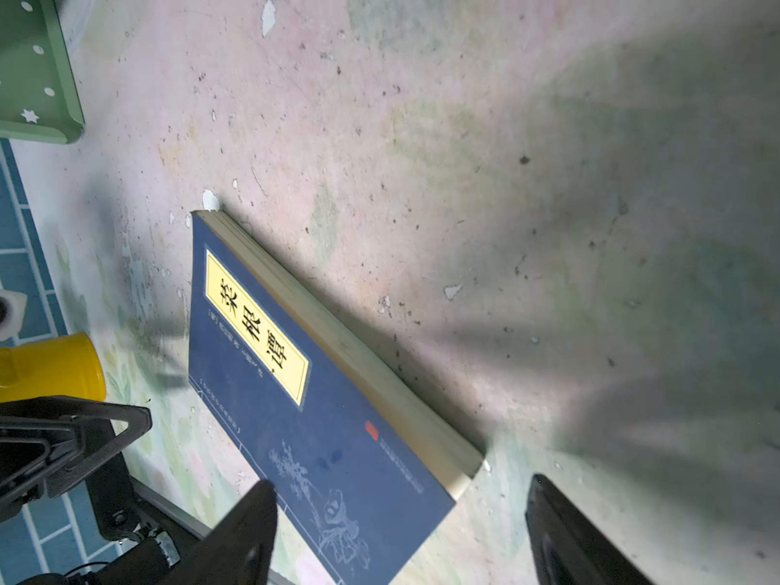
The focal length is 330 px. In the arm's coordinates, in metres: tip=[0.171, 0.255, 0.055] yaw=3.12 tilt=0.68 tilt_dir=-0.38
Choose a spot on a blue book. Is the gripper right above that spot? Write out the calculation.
Blue book: at (370, 468)
Going straight down, the gripper lands at: (430, 454)
Offset right in the picture ~ -0.025 m
Offset up in the picture ~ -0.016 m
Picture right, in the arm's axes = (cos(yaw), sin(yaw)) = (cos(3.12), sin(3.12)) = (-1.000, 0.022)
Picture up, in the arm's axes = (-sin(yaw), cos(yaw)) = (-0.022, -1.000)
Move = offset right * picture right + offset up * picture up = -0.025 * (-1.000, 0.022) + (-0.016) * (-0.022, -1.000) = (0.025, 0.015) m
Target = tip + move = (0.171, 0.255) + (0.025, 0.015) = (0.196, 0.270) m
Distance to move = sqrt(0.025**2 + 0.015**2) = 0.029 m
Lined up (within 0.02 m)? 0.029 >= 0.02, so no
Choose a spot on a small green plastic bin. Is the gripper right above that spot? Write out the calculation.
Small green plastic bin: at (3, 71)
Going straight down, the gripper lands at: (430, 454)
Offset right in the picture ~ -0.358 m
Offset up in the picture ~ 0.171 m
Picture right, in the arm's axes = (cos(yaw), sin(yaw)) = (cos(3.12), sin(3.12)) = (-1.000, 0.022)
Picture up, in the arm's axes = (-sin(yaw), cos(yaw)) = (-0.022, -1.000)
Move = offset right * picture right + offset up * picture up = -0.358 * (-1.000, 0.022) + 0.171 * (-0.022, -1.000) = (0.354, -0.179) m
Target = tip + move = (0.171, 0.255) + (0.354, -0.179) = (0.525, 0.076) m
Distance to move = sqrt(0.354**2 + (-0.179)**2) = 0.397 m
Lined up (within 0.02 m)? 0.397 >= 0.02, so no
